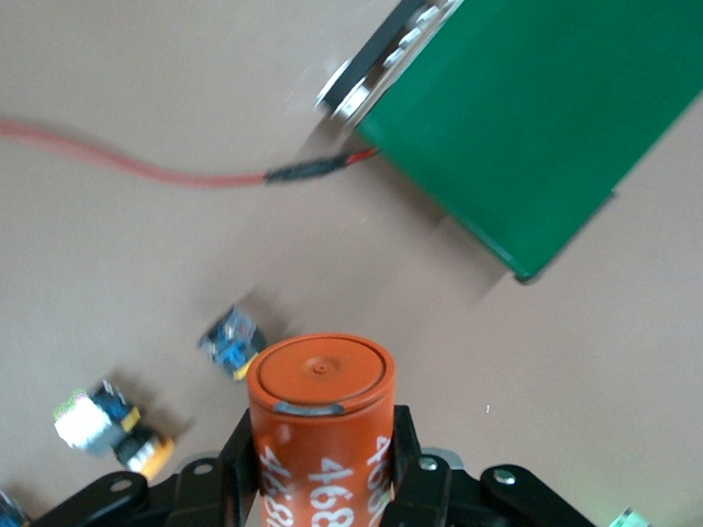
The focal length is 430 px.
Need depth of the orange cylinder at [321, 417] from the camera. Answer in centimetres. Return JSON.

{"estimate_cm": 11.2}

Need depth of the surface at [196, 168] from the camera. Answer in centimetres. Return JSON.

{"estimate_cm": 30.1}

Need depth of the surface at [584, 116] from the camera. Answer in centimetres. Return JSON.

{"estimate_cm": 25.3}

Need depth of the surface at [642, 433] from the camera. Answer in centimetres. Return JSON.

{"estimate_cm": 41.1}

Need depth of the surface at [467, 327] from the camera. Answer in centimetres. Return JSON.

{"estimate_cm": 35.9}

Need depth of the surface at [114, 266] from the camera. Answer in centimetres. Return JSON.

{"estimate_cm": 31.2}

